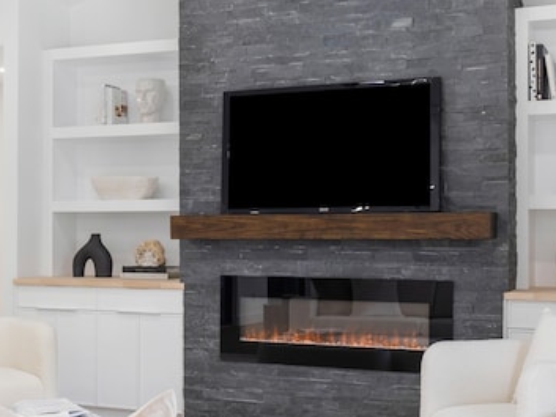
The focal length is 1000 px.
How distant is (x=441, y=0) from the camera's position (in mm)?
5114

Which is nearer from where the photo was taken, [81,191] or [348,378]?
[348,378]

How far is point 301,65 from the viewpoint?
17.7ft

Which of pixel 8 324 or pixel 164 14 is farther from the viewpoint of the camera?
pixel 164 14

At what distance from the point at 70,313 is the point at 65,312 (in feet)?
0.11

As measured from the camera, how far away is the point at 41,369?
4942 mm

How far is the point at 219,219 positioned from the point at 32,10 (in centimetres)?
199

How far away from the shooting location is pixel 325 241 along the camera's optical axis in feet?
17.5

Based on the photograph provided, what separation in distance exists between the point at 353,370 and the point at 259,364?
55 cm

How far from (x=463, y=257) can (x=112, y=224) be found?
2456 millimetres

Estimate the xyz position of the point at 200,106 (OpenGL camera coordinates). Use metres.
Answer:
(-0.43, 0.58, -5.61)

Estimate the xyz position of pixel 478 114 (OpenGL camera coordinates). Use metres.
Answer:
(0.99, 0.47, -5.03)

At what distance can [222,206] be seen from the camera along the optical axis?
5490 millimetres

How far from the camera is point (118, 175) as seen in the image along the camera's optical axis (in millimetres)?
6434

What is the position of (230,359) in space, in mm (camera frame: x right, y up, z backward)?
(-264, -844, -5540)

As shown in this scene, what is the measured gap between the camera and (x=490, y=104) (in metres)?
5.01

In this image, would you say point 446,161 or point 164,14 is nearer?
point 446,161

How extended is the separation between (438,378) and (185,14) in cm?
266

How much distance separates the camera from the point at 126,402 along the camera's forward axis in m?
5.80

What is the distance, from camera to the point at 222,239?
5.52 meters

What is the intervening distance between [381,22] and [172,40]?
139 centimetres
